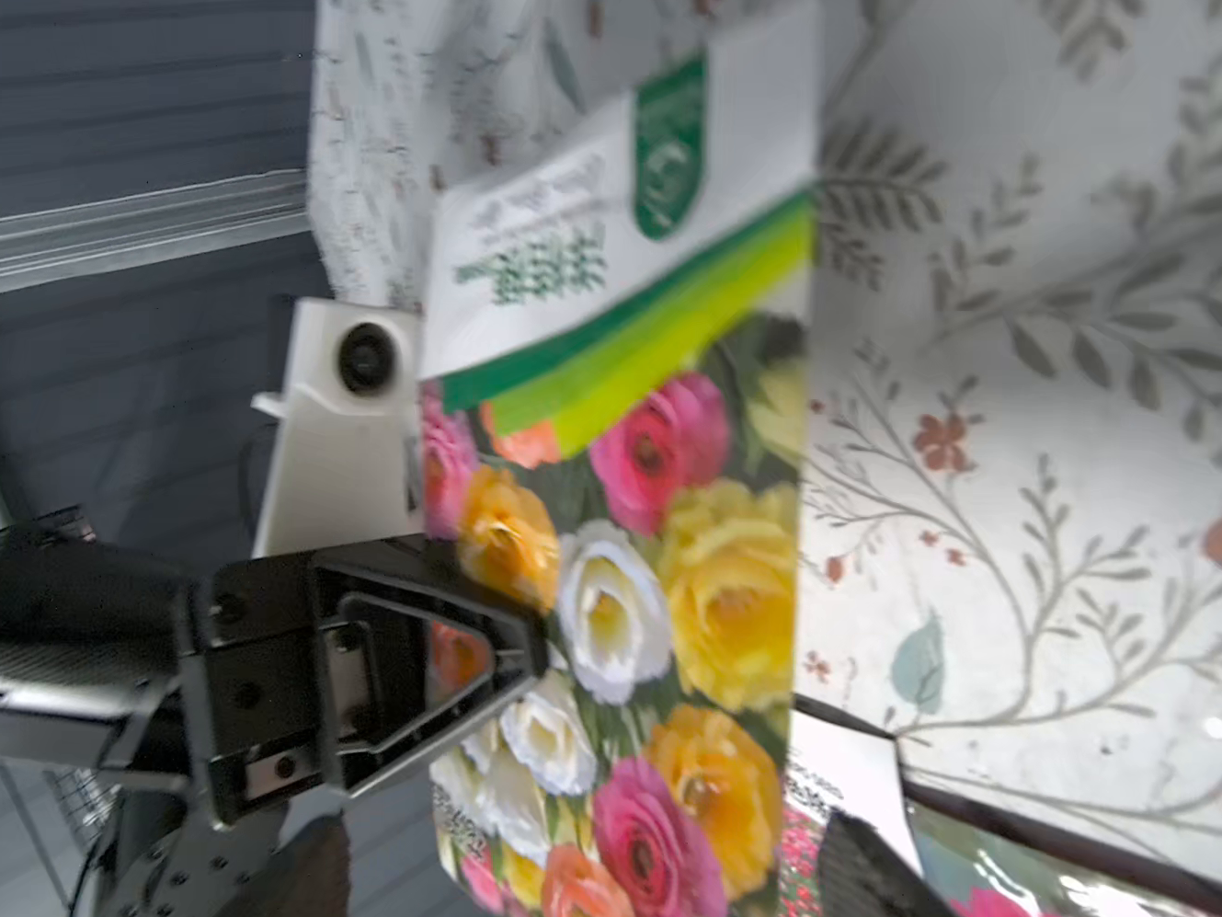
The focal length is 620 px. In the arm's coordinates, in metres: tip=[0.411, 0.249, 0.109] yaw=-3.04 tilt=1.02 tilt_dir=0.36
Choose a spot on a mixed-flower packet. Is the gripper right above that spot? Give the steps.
Mixed-flower packet: pixel (611, 369)
Going straight down, the gripper lands at: (693, 783)
Error right in the image ~ -0.045 m
Error up in the image ~ 0.048 m
Image right, in the arm's axes = (cos(yaw), sin(yaw)) = (cos(-3.04), sin(-3.04)) = (-0.995, -0.101)
Image up, in the arm's axes = (-sin(yaw), cos(yaw)) = (0.101, -0.995)
Move = error right * image right + error up * image up = -0.045 * (-0.995, -0.101) + 0.048 * (0.101, -0.995) = (0.050, -0.043) m
Goal = tip + move = (0.411, 0.249) + (0.050, -0.043) = (0.461, 0.206) m
Distance to move = sqrt(0.050**2 + (-0.043)**2) = 0.066 m
Lined up (within 0.02 m)? 0.066 >= 0.02, so no
